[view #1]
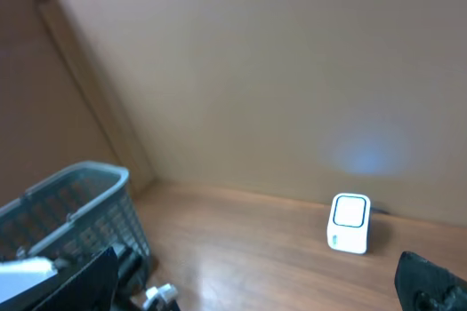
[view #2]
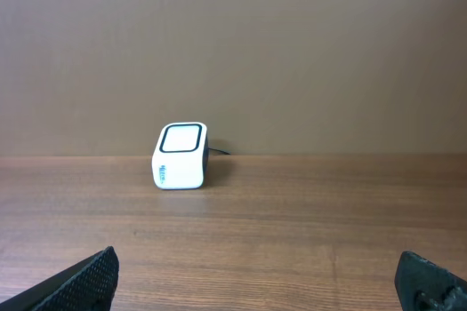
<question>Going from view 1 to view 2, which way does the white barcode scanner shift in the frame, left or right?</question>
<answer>Left</answer>
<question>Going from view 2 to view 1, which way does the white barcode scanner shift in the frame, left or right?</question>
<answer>Right</answer>
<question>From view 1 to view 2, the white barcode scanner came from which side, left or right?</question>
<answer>Right</answer>
